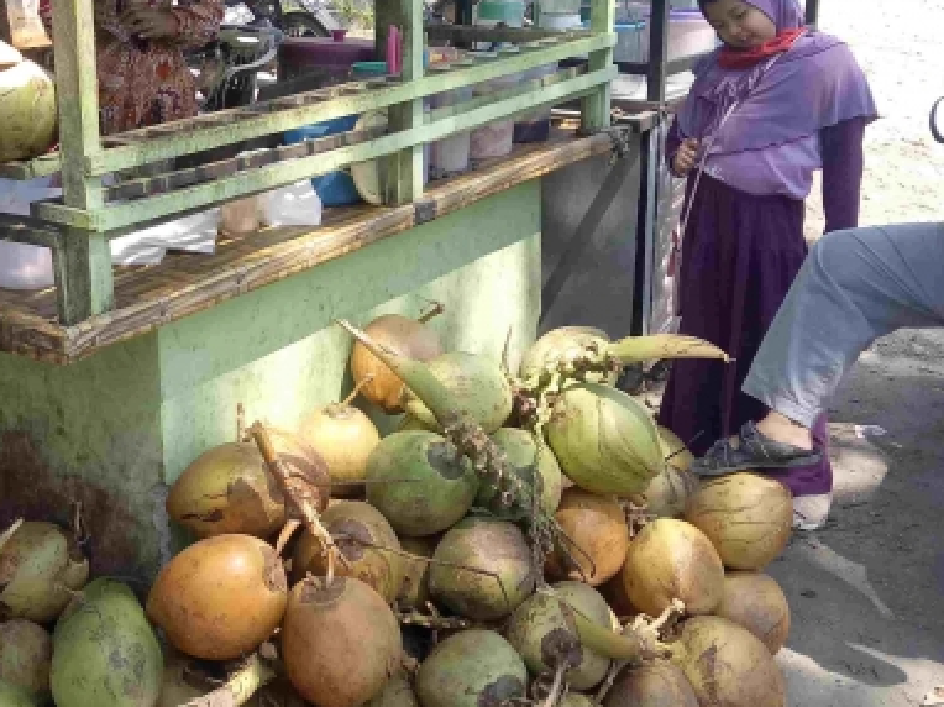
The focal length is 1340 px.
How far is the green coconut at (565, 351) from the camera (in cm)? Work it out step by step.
Edge pixels: (519, 371), (612, 365)
Physical size ≈ 24.1 cm
Apparent size = sqrt((612 - 519)^2 + (371 - 365)^2) = 93 px
Distance = focal length * physical size / apparent size = 1340 * 24.1 / 93 = 347.2 cm
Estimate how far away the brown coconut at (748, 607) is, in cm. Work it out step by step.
Edge pixels: (724, 580), (790, 627)
Physical size ≈ 18.5 cm
Apparent size = sqrt((790 - 724)^2 + (627 - 580)^2) = 81 px
Distance = focal length * physical size / apparent size = 1340 * 18.5 / 81 = 306.0 cm
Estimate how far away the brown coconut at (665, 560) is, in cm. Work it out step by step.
Edge pixels: (620, 570), (724, 570)
Physical size ≈ 23.0 cm
Apparent size = 724 - 620 = 104 px
Distance = focal length * physical size / apparent size = 1340 * 23.0 / 104 = 296.3 cm
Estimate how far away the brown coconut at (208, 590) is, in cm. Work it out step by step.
Edge pixels: (146, 598), (287, 597)
Physical size ≈ 26.8 cm
Apparent size = sqrt((287 - 146)^2 + (598 - 597)^2) = 141 px
Distance = focal length * physical size / apparent size = 1340 * 26.8 / 141 = 254.7 cm
